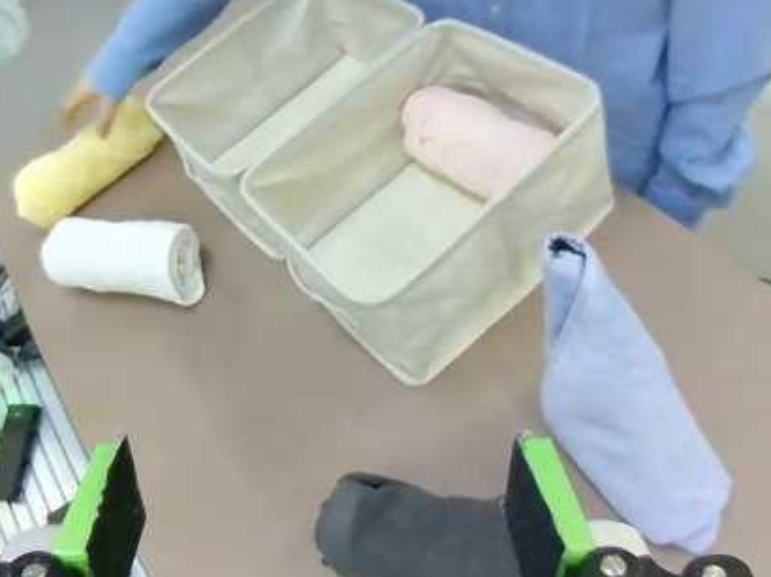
<question>In image pixels, stepping by dx = x of the white roll seen at (128, 258) minus x of the pink roll seen at (459, 136) moves you which way, left or right?</question>
<answer>Left</answer>
<question>Which side of the white roll seen at (128, 258) do I nudge, right or left, so it ends up farther from the middle of the image?</question>
<answer>Right</answer>
<question>For someone opposite the camera, to bring the pink roll seen at (459, 136) closer to the yellow roll seen at (57, 183), should I say move it to your left or right?</question>
<answer>Right</answer>
